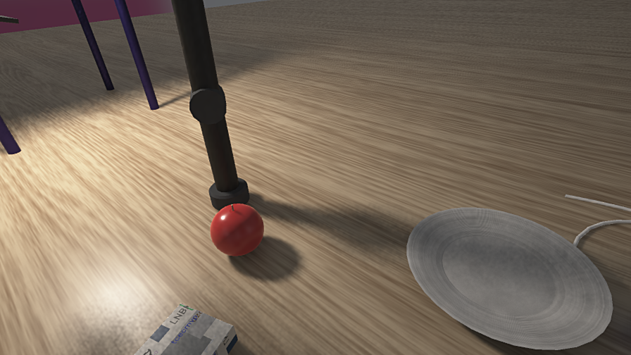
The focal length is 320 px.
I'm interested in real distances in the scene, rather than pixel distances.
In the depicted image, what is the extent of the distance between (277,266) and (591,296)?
1.302 ft

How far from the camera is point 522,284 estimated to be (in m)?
0.422

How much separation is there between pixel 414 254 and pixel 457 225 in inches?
4.25

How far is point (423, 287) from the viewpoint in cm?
40.5

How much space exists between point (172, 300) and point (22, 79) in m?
1.705

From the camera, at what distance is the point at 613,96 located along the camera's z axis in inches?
38.30

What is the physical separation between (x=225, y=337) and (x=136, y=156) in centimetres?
59.6

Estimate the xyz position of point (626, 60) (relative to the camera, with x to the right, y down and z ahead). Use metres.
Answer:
(1.246, -0.470, 1.300)

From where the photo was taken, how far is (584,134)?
0.775 metres

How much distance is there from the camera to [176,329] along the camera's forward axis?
0.365m

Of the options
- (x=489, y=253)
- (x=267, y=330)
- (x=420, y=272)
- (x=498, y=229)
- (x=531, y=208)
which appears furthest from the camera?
(x=531, y=208)

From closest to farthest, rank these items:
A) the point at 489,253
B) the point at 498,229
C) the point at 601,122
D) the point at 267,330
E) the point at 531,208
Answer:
the point at 267,330, the point at 489,253, the point at 498,229, the point at 531,208, the point at 601,122

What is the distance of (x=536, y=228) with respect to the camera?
0.488 metres

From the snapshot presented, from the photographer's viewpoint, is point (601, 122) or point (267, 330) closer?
point (267, 330)

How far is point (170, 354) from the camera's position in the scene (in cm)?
34.0

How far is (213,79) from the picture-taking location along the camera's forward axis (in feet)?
1.587

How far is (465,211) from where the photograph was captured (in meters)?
0.528

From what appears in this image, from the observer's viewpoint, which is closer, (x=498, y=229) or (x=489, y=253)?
(x=489, y=253)

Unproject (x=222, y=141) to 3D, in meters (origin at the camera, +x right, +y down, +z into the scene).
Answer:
(-0.152, -0.058, 0.533)

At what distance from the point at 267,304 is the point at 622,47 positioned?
1959 mm

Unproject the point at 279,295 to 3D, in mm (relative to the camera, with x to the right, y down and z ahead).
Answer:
(-47, 157, 431)

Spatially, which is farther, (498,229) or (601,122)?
(601,122)

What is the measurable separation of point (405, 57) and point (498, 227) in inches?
47.52
